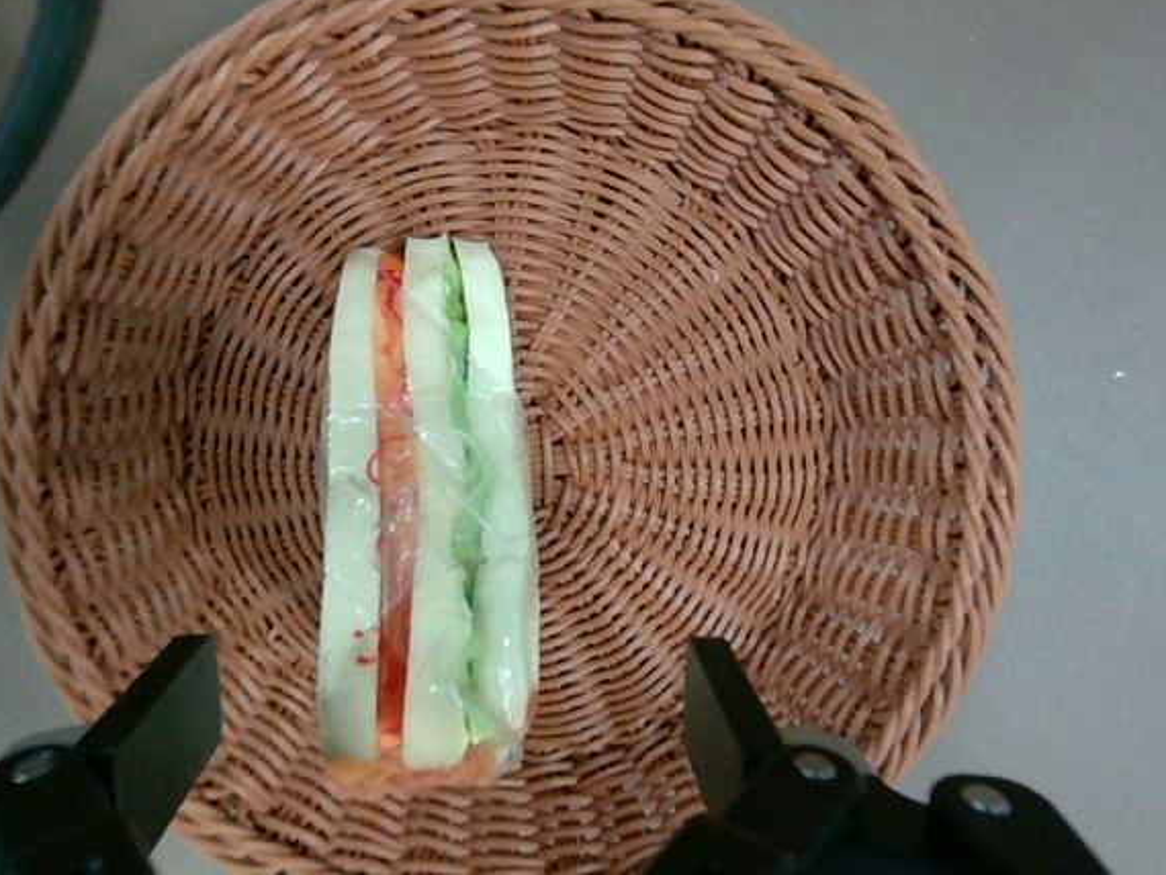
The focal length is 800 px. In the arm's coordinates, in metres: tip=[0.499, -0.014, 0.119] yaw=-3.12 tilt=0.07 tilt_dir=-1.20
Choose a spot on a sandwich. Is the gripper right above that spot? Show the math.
Sandwich: pixel (426, 530)
Spot straight below the gripper: (459, 640)
Error right in the picture ~ -0.009 m
Error up in the picture ~ 0.019 m
Picture right, in the arm's axes = (cos(yaw), sin(yaw)) = (cos(-3.12), sin(-3.12)) = (-1.000, -0.022)
Picture up, in the arm's axes = (-sin(yaw), cos(yaw)) = (0.022, -1.000)
Move = error right * picture right + error up * picture up = -0.009 * (-1.000, -0.022) + 0.019 * (0.022, -1.000) = (0.009, -0.019) m
Goal = tip + move = (0.499, -0.014) + (0.009, -0.019) = (0.508, -0.033) m
Length of the move = sqrt(0.009**2 + (-0.019)**2) = 0.021 m
Lined up (within 0.02 m)? 0.021 >= 0.02, so no
